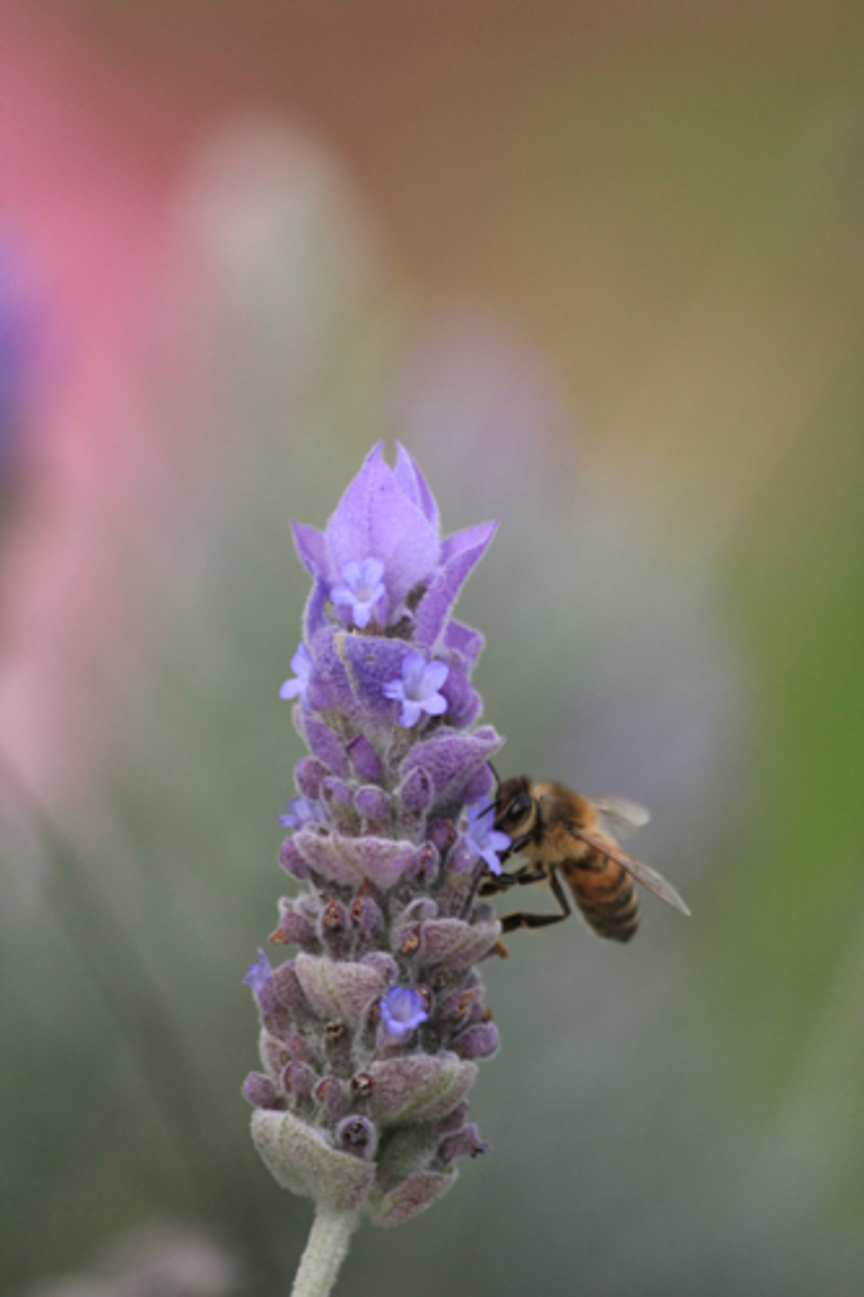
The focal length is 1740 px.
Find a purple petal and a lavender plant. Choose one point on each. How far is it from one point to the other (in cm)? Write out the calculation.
Purple petal: pixel (382, 530), depth ≈ 11.4 cm
Lavender plant: pixel (377, 875), depth ≈ 11.1 cm
Offset in the image plane ≈ 2.2 cm
Depth offset = 11.4 − 11.1 = 0.3 cm
Total distance = √(offset in the image plane² + depth offset²) = √(2.2² + 0.3²) = 2.2 cm
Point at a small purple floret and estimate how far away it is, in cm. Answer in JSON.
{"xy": [419, 688], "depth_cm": 11.1}
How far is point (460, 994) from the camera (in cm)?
11.3
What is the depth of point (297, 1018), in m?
0.115
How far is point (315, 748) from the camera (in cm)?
11.4
